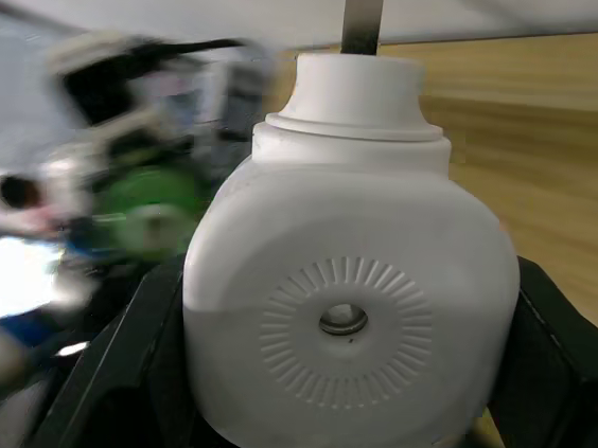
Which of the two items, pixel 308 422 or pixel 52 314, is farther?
pixel 52 314

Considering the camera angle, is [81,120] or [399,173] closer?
[399,173]

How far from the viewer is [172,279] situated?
7.7 centimetres

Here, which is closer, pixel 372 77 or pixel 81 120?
pixel 372 77

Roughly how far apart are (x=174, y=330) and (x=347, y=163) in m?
0.04

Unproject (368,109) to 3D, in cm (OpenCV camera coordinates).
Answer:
(1.1, -1.9, 6.7)

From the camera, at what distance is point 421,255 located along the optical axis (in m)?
0.07

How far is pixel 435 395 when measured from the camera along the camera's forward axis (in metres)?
0.07

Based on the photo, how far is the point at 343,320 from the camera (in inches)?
2.93

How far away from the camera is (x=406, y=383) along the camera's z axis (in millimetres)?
74

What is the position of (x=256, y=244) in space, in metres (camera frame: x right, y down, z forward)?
(-0.006, 0.003, 0.063)

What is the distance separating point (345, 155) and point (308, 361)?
1.41 inches

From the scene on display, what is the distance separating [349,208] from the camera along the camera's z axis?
64 mm

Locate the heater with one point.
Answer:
[349,321]

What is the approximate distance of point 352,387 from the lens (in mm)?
74

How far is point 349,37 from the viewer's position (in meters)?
0.08

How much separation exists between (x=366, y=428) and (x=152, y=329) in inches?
1.69
